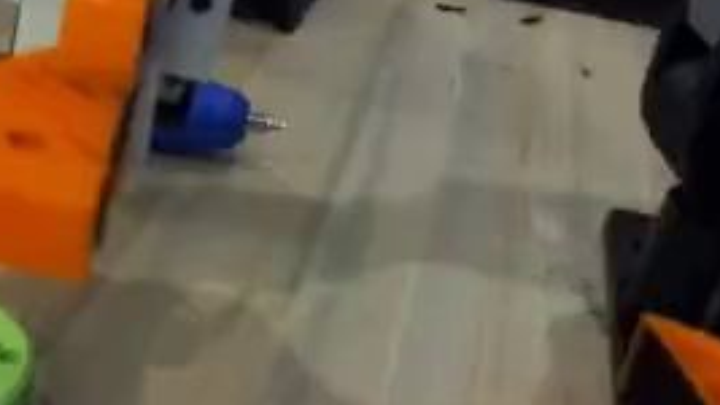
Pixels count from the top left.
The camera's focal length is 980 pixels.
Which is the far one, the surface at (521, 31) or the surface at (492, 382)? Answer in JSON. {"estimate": "surface at (521, 31)"}
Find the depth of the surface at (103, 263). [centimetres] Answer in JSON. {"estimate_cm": 47.8}
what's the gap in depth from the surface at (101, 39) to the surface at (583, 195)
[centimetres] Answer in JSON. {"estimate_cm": 43.0}
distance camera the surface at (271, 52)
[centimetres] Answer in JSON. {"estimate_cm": 76.3}
